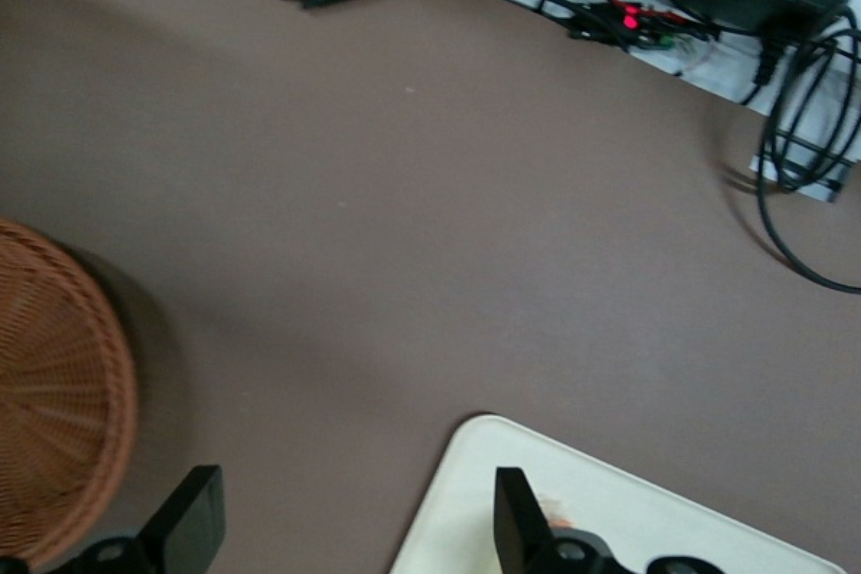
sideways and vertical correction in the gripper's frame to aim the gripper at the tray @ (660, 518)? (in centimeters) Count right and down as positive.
+23.7, +18.8
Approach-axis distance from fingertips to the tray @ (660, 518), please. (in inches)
11.5
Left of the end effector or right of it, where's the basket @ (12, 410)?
left
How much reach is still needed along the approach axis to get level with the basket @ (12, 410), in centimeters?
29.2
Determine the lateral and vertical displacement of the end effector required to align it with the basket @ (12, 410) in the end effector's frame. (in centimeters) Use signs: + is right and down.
-31.4, +8.8
